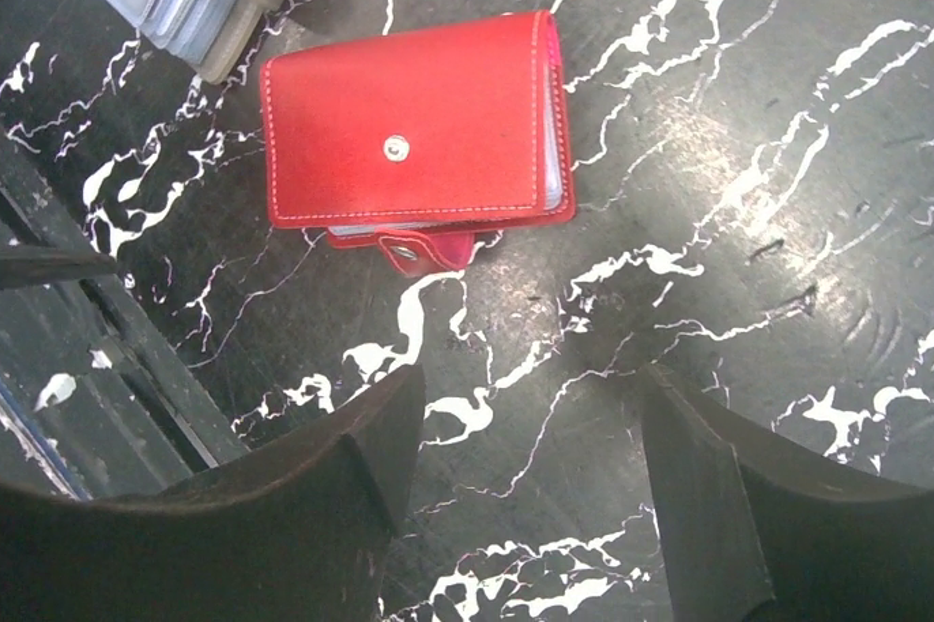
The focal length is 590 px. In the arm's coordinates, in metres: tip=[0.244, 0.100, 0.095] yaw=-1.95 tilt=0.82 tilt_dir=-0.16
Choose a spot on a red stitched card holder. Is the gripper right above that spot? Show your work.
Red stitched card holder: at (420, 128)
Spot straight below the gripper: (579, 332)
Offset right in the image ≈ -0.049 m
Offset up in the image ≈ 0.073 m
Image right, in the arm's axes = (cos(yaw), sin(yaw)) = (cos(-1.95), sin(-1.95)) = (-0.370, -0.929)
Image up, in the arm's axes = (-sin(yaw), cos(yaw)) = (0.929, -0.370)
Move = offset right × image right + offset up × image up = -0.049 × (-0.370, -0.929) + 0.073 × (0.929, -0.370) = (0.086, 0.019) m
New position = tip + move = (0.244, 0.100) + (0.086, 0.019) = (0.330, 0.119) m
Length of the move = √(0.086² + 0.019²) = 0.088 m
Lined up (within 0.02 m)? 0.088 ≥ 0.02, so no
